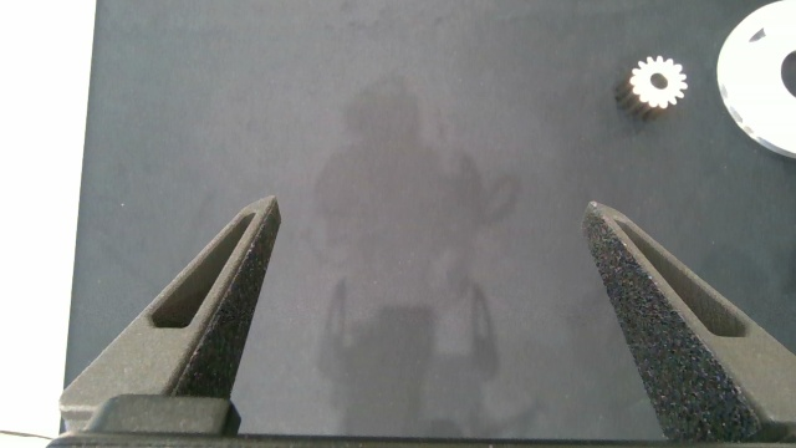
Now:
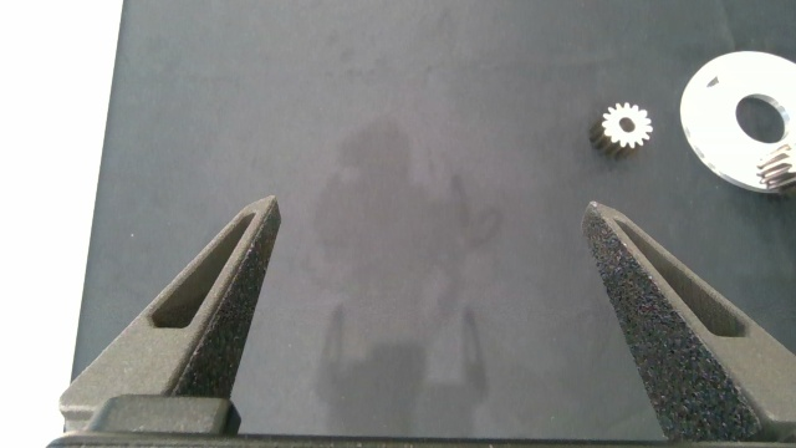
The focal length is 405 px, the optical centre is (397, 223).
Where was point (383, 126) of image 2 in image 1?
[389, 84]
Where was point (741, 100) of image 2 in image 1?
[788, 55]
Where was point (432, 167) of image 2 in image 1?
[441, 129]
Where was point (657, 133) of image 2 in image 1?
[691, 91]
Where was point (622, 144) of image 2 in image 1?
[652, 104]
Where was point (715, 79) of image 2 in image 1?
[761, 31]
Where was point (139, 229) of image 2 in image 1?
[130, 198]
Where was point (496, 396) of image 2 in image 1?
[508, 373]
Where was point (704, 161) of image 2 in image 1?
[741, 124]
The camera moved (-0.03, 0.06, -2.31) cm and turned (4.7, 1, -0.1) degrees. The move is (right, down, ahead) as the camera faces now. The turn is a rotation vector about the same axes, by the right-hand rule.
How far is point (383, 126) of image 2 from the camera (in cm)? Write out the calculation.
Match in image 1: (389, 84)
Lens distortion: small
Corrected for the turn = (389, 84) rotated by (-4.7, -1, 0.1) degrees = (382, 120)
Parallax in y = 120 − 126 = -6 px, too small to triangulate
Depth ≈ 36.3 cm
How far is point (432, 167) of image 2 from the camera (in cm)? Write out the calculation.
Match in image 1: (441, 129)
Lens distortion: small
Corrected for the turn = (441, 129) rotated by (-4.7, -1, 0.1) degrees = (433, 164)
Parallax in y = 164 − 167 = -3 px, too small to triangulate
Depth ≈ 35.5 cm
